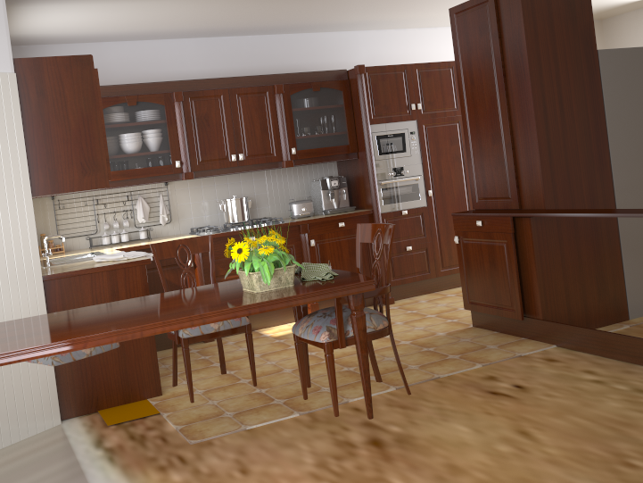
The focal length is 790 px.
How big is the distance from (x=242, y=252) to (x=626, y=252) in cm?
301

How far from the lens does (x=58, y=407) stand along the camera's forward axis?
4.45 meters

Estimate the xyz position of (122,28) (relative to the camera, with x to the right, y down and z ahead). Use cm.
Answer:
(-150, -160, 583)

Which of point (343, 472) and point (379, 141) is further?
point (379, 141)

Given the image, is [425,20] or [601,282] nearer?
[601,282]

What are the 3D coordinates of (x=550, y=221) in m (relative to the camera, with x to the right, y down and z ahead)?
(1.41, -0.12, 4.84)

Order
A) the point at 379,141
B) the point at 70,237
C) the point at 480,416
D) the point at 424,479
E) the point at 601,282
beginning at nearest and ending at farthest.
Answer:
the point at 424,479 < the point at 480,416 < the point at 601,282 < the point at 70,237 < the point at 379,141

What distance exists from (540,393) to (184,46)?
13.8ft

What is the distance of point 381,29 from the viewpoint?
24.1ft

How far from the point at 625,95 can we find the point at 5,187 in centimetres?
383

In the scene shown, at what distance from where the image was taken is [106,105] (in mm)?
5869

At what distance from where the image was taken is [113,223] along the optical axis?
6.35 meters

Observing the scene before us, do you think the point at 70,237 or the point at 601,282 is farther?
the point at 70,237

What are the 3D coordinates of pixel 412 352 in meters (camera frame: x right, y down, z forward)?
(0.57, 0.69, 5.01)

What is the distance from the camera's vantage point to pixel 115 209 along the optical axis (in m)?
6.38

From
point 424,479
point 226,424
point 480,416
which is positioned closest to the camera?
point 424,479

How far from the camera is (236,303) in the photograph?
297 cm

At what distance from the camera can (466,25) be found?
17.0ft

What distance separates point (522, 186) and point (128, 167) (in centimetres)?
291

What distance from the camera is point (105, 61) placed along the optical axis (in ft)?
20.7

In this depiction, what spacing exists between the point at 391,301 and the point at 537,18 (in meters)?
2.80

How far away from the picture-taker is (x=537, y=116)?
4.77 metres

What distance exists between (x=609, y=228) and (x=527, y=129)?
2.79 feet
